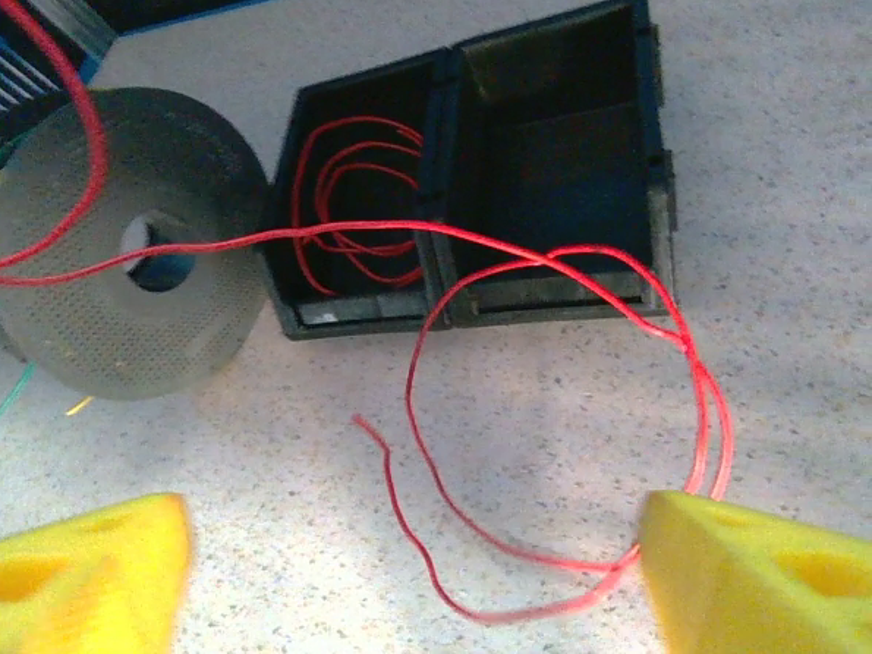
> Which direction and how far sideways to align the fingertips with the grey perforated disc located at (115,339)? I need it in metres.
0.182 to the left
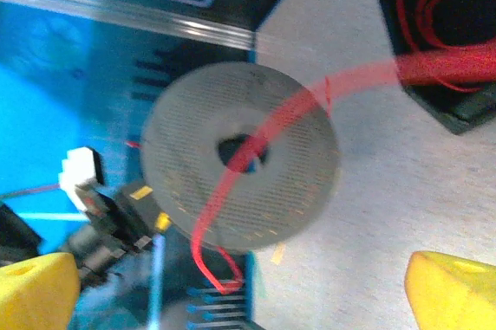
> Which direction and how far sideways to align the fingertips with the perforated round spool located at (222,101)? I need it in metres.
0.017 to the left
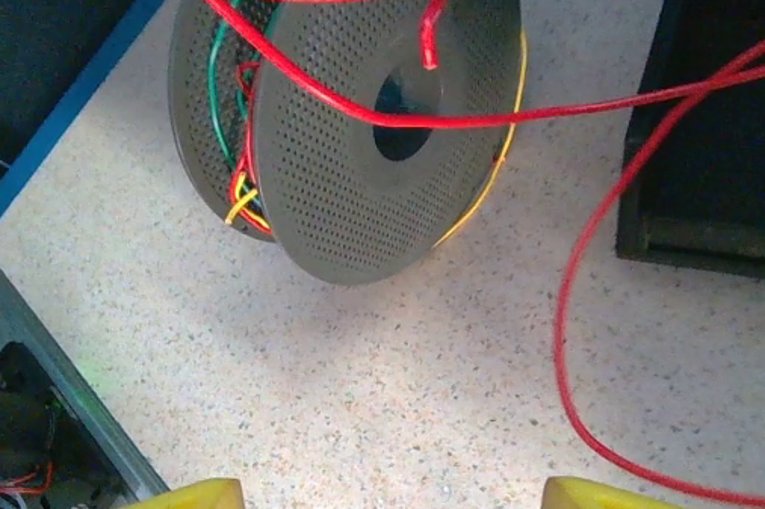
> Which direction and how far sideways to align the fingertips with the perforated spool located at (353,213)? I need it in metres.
0.018 to the left
